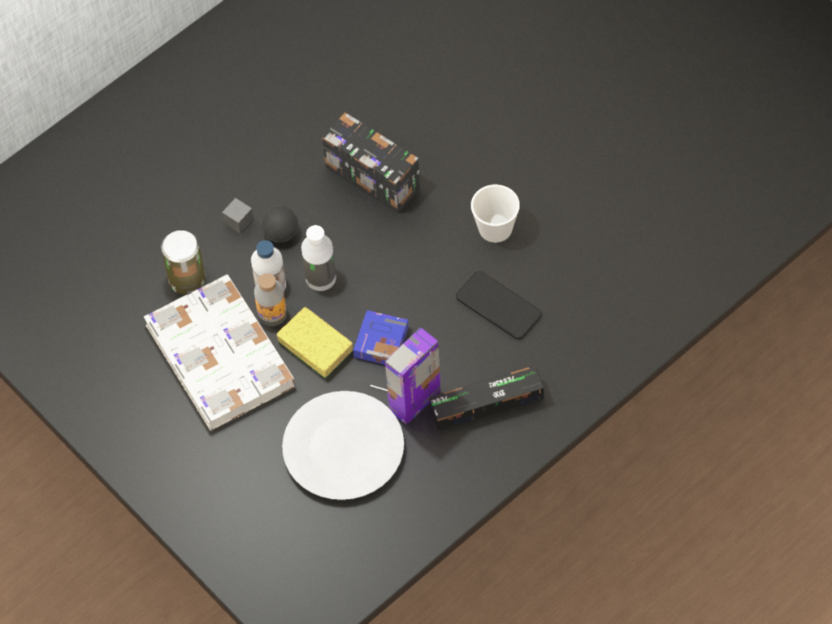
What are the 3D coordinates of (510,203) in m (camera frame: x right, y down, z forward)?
(0.169, -0.194, 4.684)

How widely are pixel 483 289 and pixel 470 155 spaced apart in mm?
291

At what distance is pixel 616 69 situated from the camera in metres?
4.882

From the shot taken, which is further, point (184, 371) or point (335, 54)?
point (335, 54)

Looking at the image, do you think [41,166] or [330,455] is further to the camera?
[41,166]

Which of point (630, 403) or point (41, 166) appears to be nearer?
point (41, 166)

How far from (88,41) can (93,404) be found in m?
0.682

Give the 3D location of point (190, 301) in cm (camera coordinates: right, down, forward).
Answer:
(-39.8, -1.8, 462.3)

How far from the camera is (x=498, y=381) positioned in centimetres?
451.2

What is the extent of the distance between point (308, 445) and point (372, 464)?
0.384ft

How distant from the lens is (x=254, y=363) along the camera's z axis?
14.949 ft

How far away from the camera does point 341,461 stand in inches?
176.66

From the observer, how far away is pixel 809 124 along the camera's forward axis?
4.806 metres

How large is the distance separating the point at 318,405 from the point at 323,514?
0.670 feet

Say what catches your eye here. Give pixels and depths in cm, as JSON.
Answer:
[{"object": "can", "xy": [183, 262], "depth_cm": 456.5}]

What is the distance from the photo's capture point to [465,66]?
4897 mm

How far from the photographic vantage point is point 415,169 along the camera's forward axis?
4.695m

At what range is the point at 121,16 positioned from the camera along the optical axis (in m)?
4.784
